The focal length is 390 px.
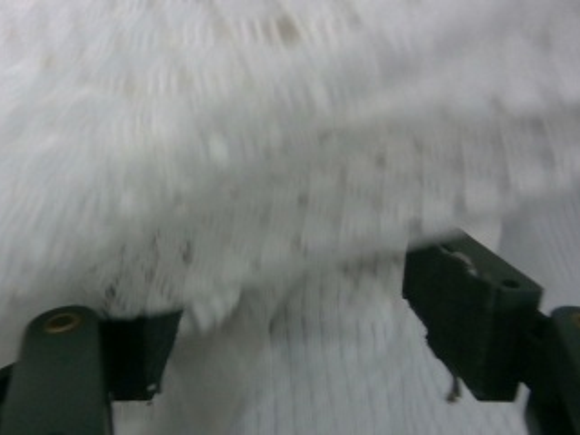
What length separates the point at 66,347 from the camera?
63 millimetres

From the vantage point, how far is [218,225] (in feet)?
0.34

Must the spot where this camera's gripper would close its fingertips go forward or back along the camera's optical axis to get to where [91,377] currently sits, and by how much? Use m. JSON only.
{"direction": "back", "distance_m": 0.056}

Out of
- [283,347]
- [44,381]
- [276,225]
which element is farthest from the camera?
[283,347]

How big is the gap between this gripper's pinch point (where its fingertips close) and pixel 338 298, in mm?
55

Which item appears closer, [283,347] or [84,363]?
[84,363]

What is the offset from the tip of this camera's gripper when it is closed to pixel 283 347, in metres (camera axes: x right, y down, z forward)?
(-0.005, 0.041, 0.033)

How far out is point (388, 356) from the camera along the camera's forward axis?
0.15m

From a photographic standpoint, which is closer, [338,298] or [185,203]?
[185,203]

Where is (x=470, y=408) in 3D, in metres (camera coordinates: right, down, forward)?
(0.062, 0.066, 0.140)

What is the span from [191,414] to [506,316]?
3.63 inches

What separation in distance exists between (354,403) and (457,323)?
0.07 meters

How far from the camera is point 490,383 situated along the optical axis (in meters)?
0.08

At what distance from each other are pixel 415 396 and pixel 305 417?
42mm

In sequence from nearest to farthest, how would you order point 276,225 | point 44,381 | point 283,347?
point 44,381 < point 276,225 < point 283,347

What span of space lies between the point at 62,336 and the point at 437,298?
0.08 meters

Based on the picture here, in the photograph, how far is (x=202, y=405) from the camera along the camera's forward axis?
0.12 m

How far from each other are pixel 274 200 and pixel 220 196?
0.60 inches

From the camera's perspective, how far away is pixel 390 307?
0.16 meters

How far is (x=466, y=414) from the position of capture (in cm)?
14.3

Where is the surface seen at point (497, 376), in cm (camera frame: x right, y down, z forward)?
(4.0, 3.1, 7.9)

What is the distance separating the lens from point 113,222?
0.10 m

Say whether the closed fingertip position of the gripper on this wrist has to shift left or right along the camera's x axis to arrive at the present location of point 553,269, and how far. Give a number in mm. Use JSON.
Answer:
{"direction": "right", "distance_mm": 117}

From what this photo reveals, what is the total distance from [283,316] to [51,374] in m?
0.10

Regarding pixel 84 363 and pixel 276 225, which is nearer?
pixel 84 363

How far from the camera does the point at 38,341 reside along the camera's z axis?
0.06 m

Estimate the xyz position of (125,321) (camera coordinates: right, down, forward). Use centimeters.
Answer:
(-3.2, 2.0, 7.5)
